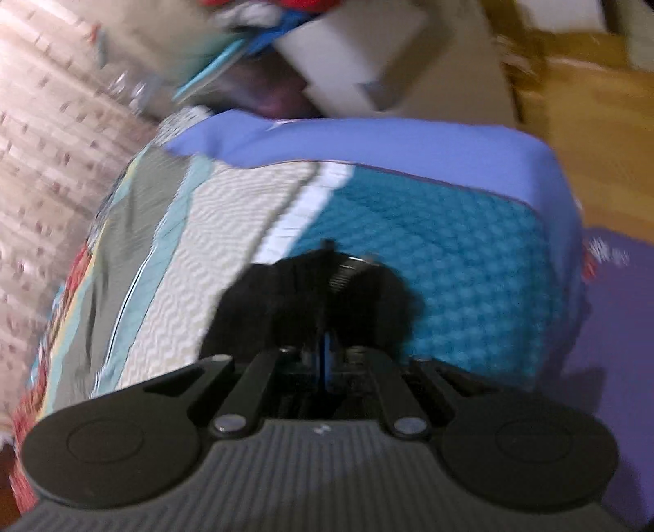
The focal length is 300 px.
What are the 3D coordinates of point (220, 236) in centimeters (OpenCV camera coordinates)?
(-14.2, -3.8, 41.1)

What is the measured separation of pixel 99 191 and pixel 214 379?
1473 millimetres

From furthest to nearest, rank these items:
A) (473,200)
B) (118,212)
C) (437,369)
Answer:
(118,212) > (473,200) > (437,369)

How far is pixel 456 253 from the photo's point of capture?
207 millimetres

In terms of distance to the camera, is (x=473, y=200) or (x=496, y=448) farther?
(x=473, y=200)

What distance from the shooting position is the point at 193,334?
0.36m

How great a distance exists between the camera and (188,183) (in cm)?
57.3

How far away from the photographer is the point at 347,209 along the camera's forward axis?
284 mm

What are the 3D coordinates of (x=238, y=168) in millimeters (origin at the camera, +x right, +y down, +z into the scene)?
(-140, -161, 482)

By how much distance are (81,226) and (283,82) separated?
122.4cm

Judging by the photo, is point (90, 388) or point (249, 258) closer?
point (249, 258)

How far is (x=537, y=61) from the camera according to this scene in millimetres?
743

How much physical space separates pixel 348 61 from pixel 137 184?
1.889 ft

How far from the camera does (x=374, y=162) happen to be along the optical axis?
31.0 cm

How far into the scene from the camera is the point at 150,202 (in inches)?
23.95

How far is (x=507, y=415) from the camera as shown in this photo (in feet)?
0.17

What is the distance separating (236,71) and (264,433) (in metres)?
0.55

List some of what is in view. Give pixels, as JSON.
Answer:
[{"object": "black pants", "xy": [286, 295]}]
